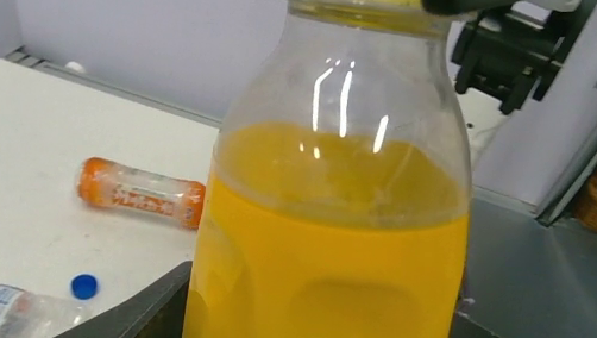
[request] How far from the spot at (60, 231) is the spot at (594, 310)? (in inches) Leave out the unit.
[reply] 31.0
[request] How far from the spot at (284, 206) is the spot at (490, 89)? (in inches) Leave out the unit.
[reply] 18.0
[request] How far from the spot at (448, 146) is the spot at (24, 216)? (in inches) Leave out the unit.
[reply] 28.6
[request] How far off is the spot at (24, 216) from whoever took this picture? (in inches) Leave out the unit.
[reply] 27.3
